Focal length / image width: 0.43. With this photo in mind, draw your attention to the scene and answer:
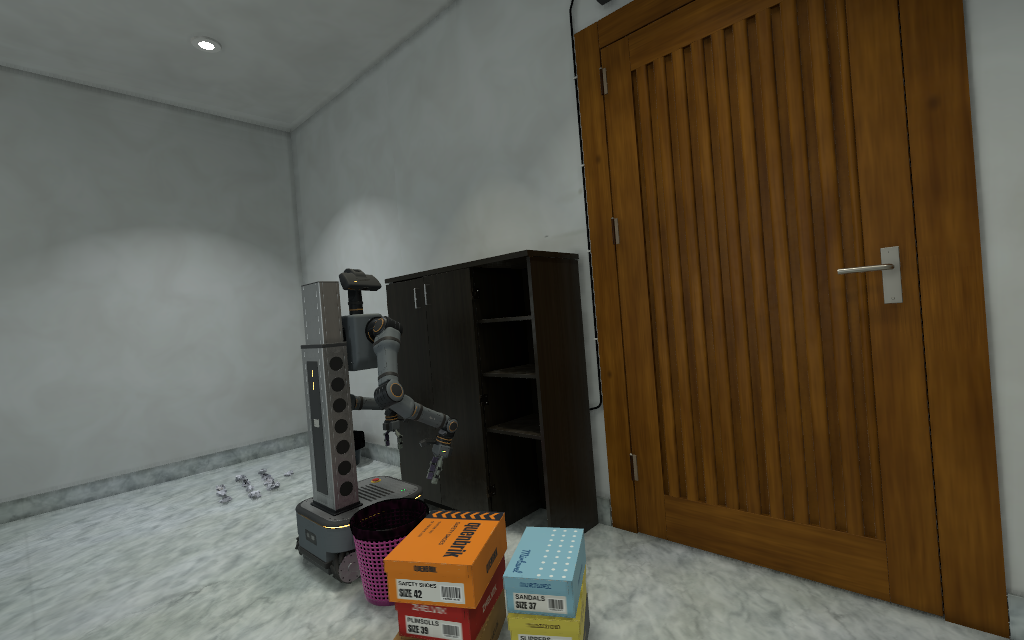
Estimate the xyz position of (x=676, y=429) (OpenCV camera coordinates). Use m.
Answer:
(0.675, 0.449, 1.907)

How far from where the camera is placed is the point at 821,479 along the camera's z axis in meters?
1.558

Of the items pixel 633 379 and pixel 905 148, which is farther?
pixel 633 379

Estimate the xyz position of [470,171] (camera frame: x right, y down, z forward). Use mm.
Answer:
(-235, -840, 2629)

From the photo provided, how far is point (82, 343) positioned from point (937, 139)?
4478 millimetres

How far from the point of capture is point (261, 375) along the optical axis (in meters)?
3.885

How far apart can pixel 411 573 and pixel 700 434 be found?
1.193 m

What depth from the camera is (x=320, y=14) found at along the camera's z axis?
8.709 ft

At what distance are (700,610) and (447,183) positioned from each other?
93.62 inches

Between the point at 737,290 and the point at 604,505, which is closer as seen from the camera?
the point at 737,290

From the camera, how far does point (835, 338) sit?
150.9cm

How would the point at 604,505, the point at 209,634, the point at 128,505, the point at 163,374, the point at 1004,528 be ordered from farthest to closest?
1. the point at 163,374
2. the point at 128,505
3. the point at 604,505
4. the point at 209,634
5. the point at 1004,528

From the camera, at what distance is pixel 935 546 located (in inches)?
54.05

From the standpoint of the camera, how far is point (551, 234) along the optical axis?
7.446 ft

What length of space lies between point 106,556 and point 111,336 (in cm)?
162.3

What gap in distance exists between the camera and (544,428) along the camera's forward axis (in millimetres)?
1911

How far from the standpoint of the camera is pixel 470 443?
2188 millimetres

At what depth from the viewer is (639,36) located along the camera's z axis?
189.9cm

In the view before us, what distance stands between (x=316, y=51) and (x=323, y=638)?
3.210m

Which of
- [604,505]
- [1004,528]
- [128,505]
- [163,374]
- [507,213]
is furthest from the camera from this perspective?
[163,374]

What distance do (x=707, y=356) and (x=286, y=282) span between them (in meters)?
3.587

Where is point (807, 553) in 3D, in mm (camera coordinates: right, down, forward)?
(1017, 803, 1599)

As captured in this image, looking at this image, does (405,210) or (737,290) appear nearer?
(737,290)
